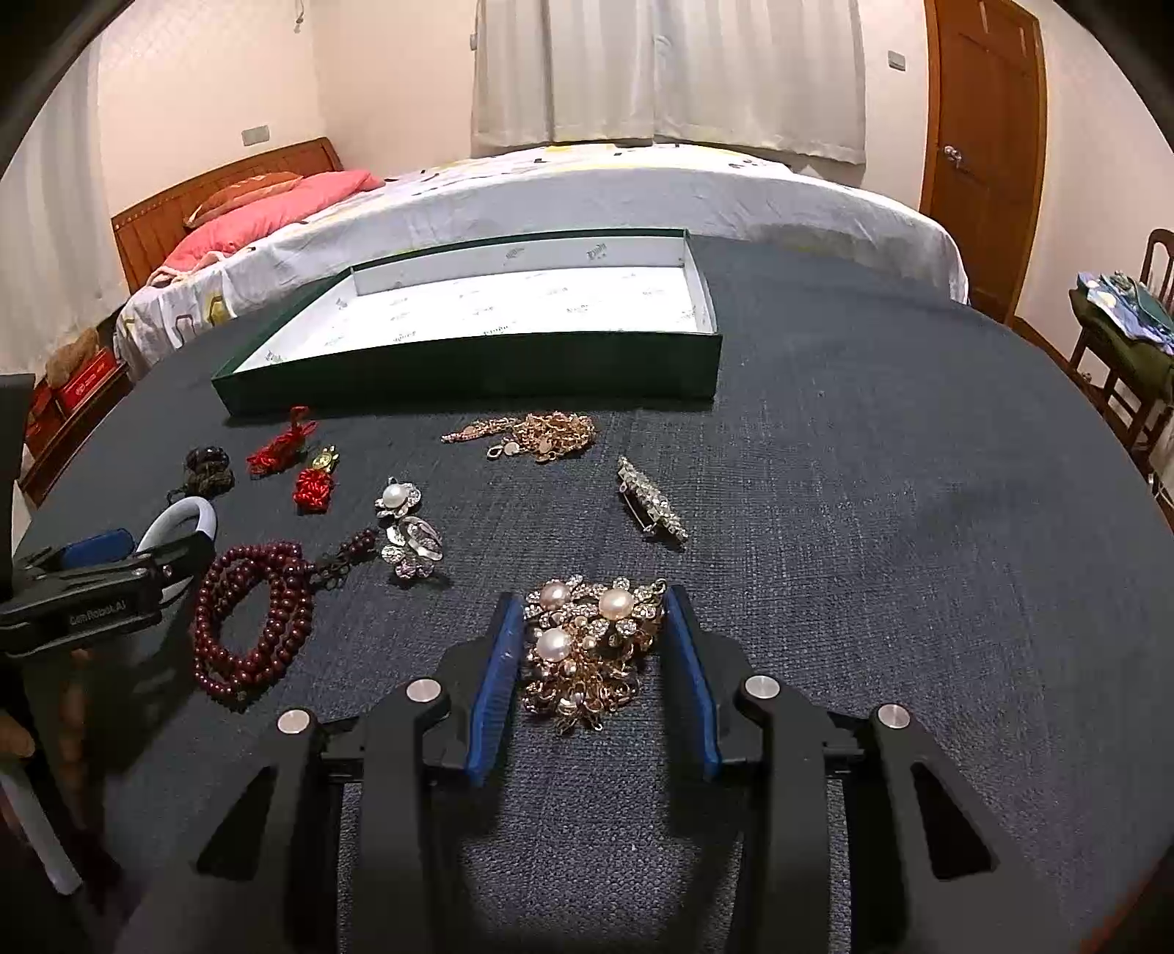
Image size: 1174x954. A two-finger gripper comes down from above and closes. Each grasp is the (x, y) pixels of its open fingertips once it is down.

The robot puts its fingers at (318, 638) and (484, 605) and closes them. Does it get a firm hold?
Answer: No

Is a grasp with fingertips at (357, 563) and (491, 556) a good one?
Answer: Yes

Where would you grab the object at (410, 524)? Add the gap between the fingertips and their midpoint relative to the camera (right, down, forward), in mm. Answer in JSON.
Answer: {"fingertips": [[334, 581], [514, 531]], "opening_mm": 69, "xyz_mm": [-59, 22, 144]}

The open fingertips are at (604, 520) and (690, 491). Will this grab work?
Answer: Yes

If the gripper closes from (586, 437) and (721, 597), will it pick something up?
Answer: No

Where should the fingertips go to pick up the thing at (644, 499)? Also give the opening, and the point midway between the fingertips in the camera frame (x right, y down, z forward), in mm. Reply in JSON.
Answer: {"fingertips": [[607, 520], [684, 488]], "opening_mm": 31, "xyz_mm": [19, 4, 158]}

